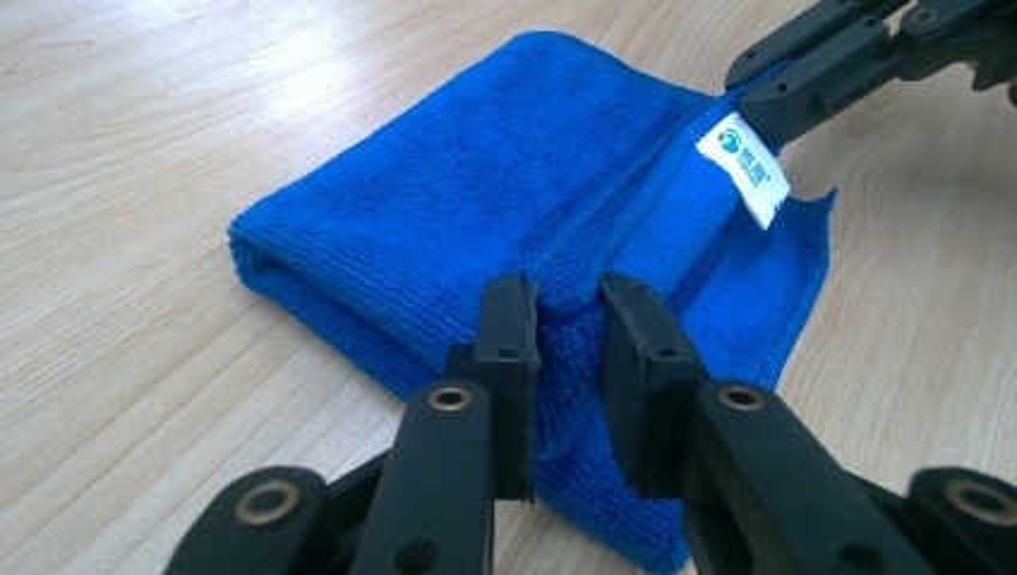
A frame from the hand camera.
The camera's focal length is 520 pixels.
Sanity check: how long is the white label at <732, 147> really? Measure in metres. Roughly is fine. Answer: 0.03
Say the depth of the white label at <732, 147>. Measure in metres. Roughly is fine. Answer: 0.16
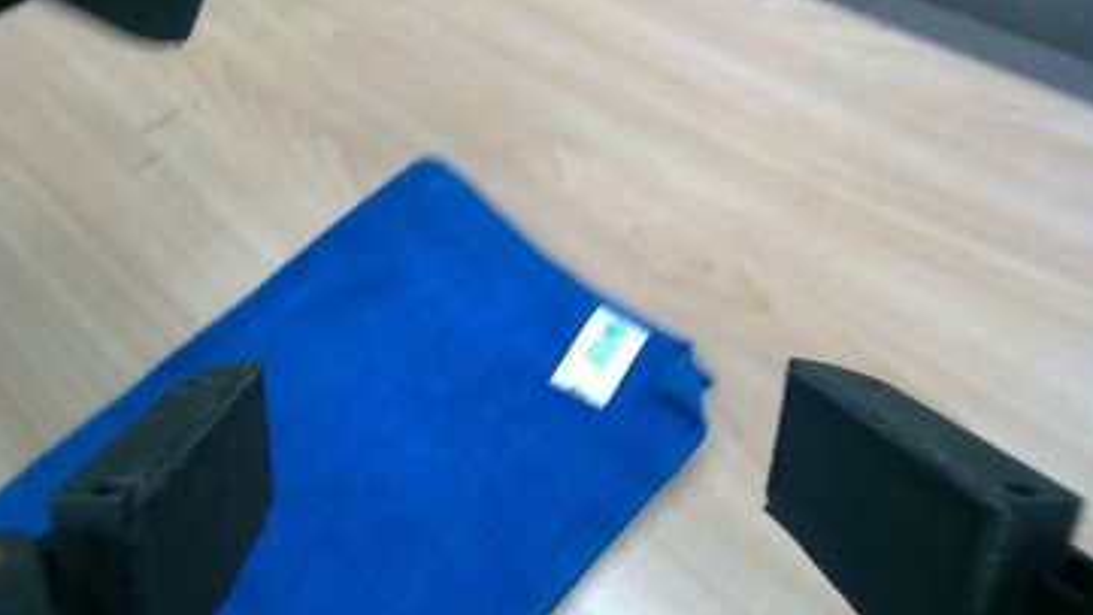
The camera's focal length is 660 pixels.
Say the depth of the white label at <588, 374>. Measure in metres. Roughly is fine. Answer: 0.22
